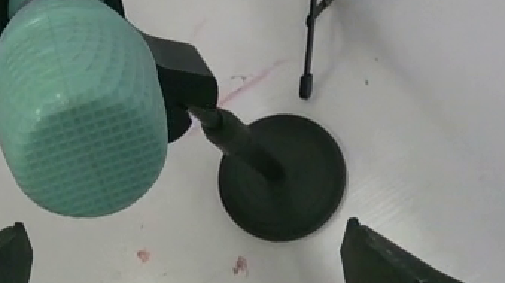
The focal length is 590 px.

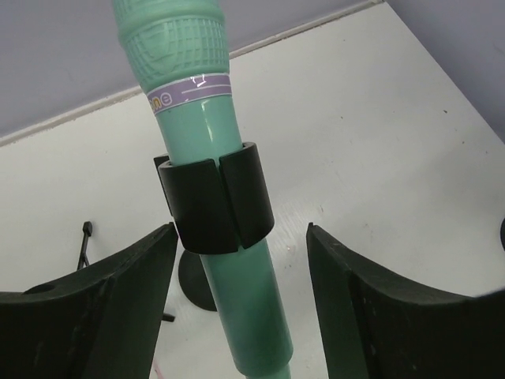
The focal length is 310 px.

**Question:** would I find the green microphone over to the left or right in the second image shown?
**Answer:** left

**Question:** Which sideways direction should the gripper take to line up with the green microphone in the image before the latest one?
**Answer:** left

